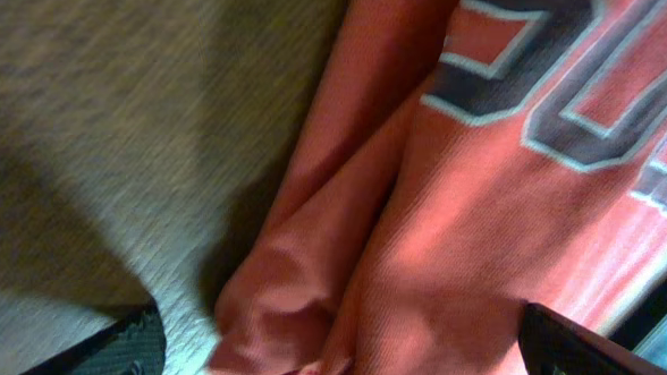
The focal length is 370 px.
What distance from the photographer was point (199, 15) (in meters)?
0.07

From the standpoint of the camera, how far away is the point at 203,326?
0.342ft

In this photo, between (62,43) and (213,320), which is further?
(213,320)

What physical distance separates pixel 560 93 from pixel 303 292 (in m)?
0.07

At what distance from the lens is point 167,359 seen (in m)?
0.10

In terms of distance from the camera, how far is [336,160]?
0.09m

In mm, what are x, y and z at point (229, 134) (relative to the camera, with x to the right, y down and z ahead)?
(-23, -12, 84)

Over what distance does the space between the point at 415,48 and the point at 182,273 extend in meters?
0.08

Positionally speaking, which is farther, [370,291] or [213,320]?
[213,320]

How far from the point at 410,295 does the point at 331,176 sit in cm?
3.3

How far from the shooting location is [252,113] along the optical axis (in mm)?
84

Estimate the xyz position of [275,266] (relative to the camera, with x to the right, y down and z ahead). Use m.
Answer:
(-0.014, 0.019, 0.090)

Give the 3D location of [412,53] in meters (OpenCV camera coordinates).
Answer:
(0.018, -0.030, 0.081)

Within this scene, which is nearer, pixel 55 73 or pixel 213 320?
pixel 55 73

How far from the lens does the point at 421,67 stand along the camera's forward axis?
0.272ft

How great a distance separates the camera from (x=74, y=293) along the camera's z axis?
0.275ft

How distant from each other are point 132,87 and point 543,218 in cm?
8.9

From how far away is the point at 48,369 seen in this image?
0.211 ft

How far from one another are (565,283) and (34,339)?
130 mm

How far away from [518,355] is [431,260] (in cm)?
4.4

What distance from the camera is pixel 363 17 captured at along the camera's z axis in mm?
79
